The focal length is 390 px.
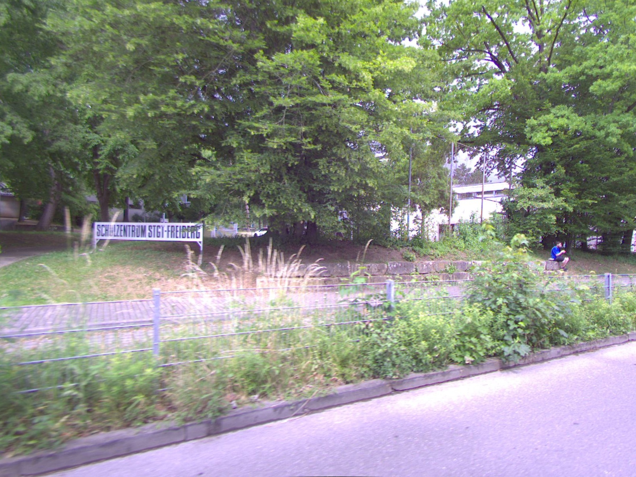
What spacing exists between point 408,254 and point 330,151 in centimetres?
433

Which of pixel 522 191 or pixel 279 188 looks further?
pixel 522 191

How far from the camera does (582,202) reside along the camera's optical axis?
1660 cm

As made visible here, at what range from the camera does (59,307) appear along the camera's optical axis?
24.4ft

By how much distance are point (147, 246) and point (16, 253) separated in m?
3.98

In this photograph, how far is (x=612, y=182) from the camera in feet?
55.6

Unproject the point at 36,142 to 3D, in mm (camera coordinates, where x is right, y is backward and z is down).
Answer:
(-9232, -13371, -3017)

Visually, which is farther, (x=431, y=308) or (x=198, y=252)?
(x=198, y=252)

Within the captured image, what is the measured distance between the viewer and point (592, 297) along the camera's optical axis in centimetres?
663

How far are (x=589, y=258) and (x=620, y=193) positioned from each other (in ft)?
17.9

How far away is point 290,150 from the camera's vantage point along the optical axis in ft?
34.5

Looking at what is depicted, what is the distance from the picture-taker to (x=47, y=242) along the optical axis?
16085 mm

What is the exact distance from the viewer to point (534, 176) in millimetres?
17684

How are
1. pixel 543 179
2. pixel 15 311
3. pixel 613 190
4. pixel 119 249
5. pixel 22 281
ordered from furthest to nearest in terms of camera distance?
pixel 543 179 → pixel 613 190 → pixel 119 249 → pixel 22 281 → pixel 15 311

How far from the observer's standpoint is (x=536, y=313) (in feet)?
15.8

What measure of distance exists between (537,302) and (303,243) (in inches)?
340

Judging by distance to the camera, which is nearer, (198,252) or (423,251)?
(198,252)

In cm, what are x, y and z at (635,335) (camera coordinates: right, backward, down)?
(539, -636, 157)

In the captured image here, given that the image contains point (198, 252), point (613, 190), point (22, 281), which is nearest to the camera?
point (22, 281)

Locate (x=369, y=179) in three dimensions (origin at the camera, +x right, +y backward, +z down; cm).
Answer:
(124, -929, -134)

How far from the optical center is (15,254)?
1202cm

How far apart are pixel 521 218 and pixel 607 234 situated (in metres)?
9.08

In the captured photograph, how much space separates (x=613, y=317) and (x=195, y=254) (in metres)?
10.1
